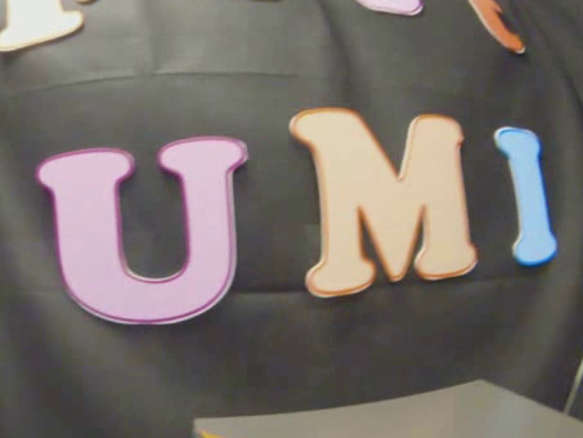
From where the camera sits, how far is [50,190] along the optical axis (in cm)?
55.9

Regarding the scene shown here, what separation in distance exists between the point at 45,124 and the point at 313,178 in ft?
1.414

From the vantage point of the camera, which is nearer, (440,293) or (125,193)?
(125,193)

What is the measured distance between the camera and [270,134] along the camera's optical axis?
0.655 m

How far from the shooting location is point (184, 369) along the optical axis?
0.570 m

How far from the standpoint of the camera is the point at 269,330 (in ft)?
1.987

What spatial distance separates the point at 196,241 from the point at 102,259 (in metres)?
0.143

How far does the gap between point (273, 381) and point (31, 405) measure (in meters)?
0.382

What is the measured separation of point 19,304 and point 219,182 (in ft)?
1.225

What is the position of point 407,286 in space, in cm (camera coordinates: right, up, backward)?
(19.8, -11.4, -67.4)

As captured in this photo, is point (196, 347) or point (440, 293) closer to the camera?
point (196, 347)

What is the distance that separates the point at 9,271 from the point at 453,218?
0.747 meters

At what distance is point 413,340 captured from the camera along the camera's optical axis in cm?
66.9

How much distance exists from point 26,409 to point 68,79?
62.9 centimetres

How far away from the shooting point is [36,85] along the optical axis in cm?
57.7

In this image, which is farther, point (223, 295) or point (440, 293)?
point (440, 293)

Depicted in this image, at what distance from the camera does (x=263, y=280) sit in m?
0.613

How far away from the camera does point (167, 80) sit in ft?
2.074

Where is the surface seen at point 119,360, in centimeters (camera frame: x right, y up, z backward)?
(-24.3, -24.0, -54.9)

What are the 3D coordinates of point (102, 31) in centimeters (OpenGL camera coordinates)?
(-28.4, 38.9, -62.4)

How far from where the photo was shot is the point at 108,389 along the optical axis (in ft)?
1.758
